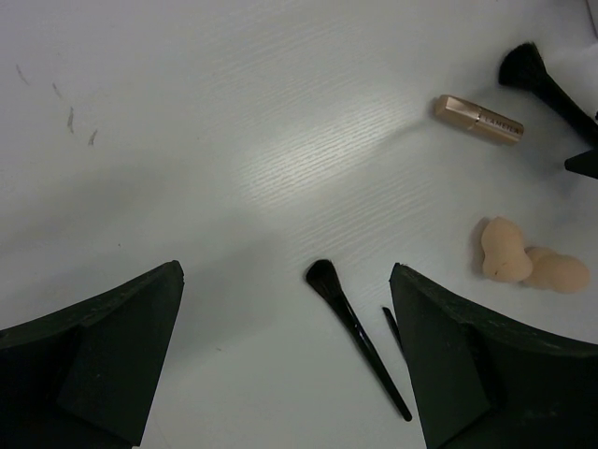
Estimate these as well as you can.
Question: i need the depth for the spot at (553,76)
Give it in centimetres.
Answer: Roughly 33.6cm.

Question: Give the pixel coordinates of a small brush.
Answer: (350,318)

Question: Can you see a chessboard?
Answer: No.

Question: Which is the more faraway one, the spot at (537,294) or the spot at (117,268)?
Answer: The spot at (537,294).

